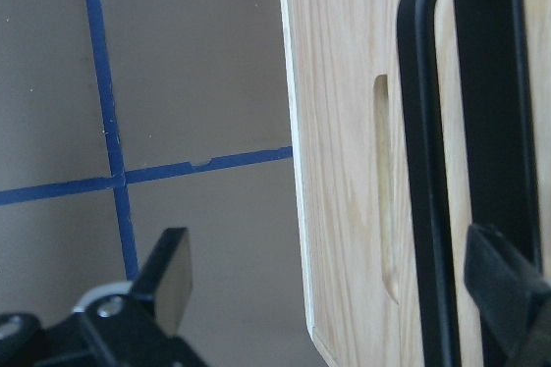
[request] Left or right of the claw is the handle bar at (428, 151)? Answer in a sentence.
[reply] In this image, the handle bar at (428, 151) sits on the gripper's right.
[request] In image space from the wrist cam, does the gripper go up or down toward the handle bar at (428, 151)? Answer in a sentence.
[reply] To aim directly at the handle bar at (428, 151), the end effector must shift, in its own camera frame, up.
